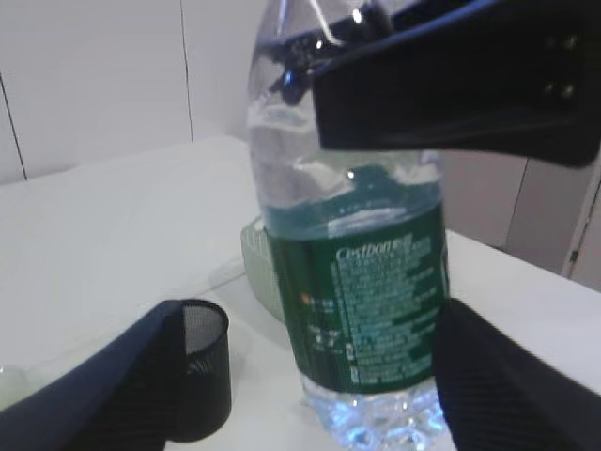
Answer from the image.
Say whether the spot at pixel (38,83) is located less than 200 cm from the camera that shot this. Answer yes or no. Yes
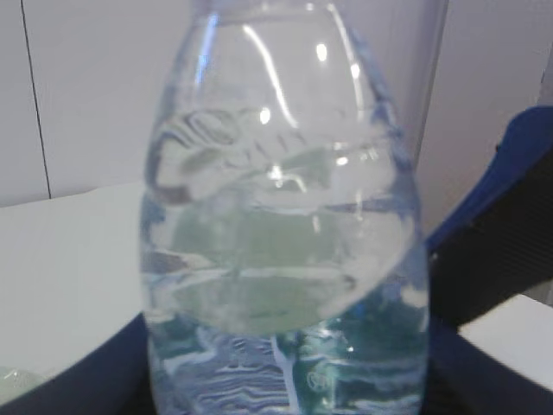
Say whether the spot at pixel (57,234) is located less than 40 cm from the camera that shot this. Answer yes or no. No
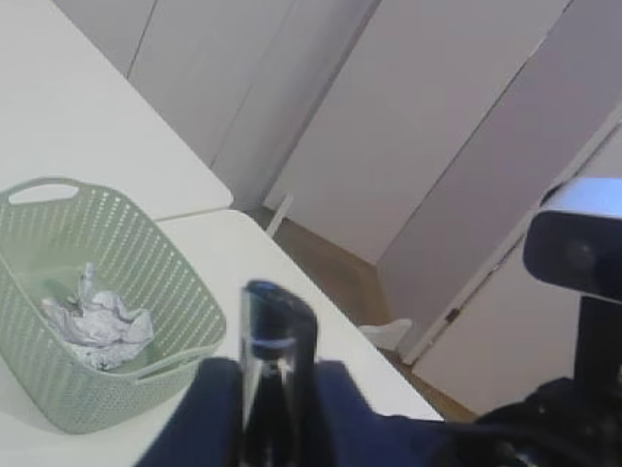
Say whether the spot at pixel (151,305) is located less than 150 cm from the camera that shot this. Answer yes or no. Yes
